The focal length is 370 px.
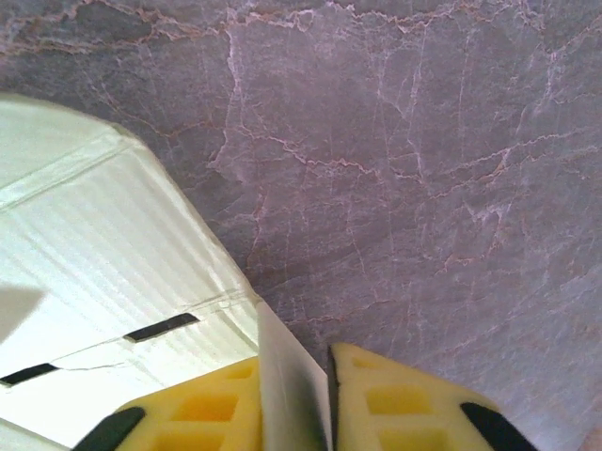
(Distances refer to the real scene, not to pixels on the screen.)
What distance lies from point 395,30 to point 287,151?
0.182ft

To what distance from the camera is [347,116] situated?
13.1 centimetres

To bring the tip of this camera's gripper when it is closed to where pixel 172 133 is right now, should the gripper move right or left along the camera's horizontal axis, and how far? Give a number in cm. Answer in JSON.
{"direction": "left", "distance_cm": 3.7}

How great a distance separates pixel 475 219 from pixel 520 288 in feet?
0.27

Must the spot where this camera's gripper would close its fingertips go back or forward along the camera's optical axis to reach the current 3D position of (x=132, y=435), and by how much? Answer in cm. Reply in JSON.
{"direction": "back", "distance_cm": 3.7}

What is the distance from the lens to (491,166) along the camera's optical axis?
0.17 m

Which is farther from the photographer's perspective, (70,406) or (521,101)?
(521,101)

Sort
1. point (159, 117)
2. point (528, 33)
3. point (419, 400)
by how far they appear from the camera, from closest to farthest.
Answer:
point (419, 400)
point (159, 117)
point (528, 33)

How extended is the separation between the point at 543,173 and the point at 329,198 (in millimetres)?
131

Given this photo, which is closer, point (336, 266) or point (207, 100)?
point (207, 100)

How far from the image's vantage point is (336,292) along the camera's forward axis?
0.16 m

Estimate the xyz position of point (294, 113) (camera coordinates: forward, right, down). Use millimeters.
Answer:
(122, -1, -37)

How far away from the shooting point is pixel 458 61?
0.464ft

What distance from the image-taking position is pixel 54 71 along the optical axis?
90 mm

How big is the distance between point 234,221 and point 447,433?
0.298ft

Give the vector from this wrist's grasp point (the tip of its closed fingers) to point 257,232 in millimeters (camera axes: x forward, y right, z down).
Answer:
(40, -15, -32)

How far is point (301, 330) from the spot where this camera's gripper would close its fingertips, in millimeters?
71

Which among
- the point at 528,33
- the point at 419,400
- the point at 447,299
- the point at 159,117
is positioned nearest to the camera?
the point at 419,400

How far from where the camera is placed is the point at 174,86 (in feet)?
0.34

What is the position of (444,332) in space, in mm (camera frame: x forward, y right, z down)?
(215, 86, 62)

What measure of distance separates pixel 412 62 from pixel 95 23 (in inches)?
4.00

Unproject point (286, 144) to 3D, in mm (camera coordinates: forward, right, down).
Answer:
(125, -3, -28)

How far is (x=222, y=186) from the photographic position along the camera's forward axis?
12.1cm

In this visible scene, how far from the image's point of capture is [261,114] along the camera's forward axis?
0.12 metres

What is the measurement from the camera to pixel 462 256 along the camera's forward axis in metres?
0.19

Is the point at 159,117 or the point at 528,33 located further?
the point at 528,33
